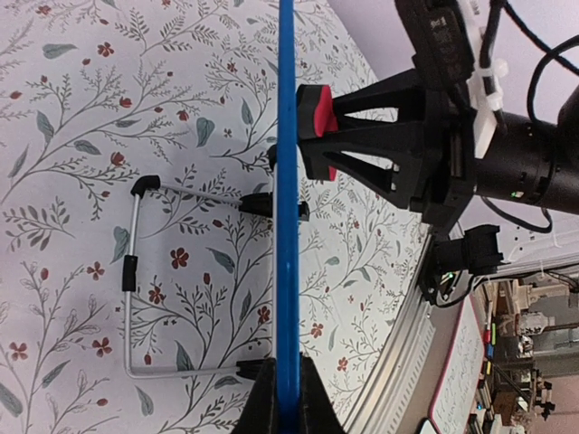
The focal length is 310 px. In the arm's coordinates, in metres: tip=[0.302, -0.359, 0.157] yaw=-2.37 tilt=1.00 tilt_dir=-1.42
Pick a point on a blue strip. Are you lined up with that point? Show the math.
Blue strip: pixel (286, 230)
Spot straight below the gripper: (149, 330)
Offset right in the image ≈ -0.020 m, after correcting for the viewing angle (in raw pixels, the point is right of the landing spot)
Offset up in the image ≈ 0.040 m
Image right, in the arm's axes = (cos(yaw), sin(yaw)) = (cos(-2.37), sin(-2.37)) = (-0.717, -0.697)
Image up, in the arm's axes = (-sin(yaw), cos(yaw)) = (0.697, -0.717)
Move = offset right × image right + offset up × image up = -0.020 × (-0.717, -0.697) + 0.040 × (0.697, -0.717) = (0.042, -0.015) m
Target = tip + move = (0.302, -0.359) + (0.042, -0.015) = (0.344, -0.374) m
Length of the move = √(0.042² + (-0.015)²) = 0.045 m
Lined up (within 0.02 m)? 0.045 ≥ 0.02, so no
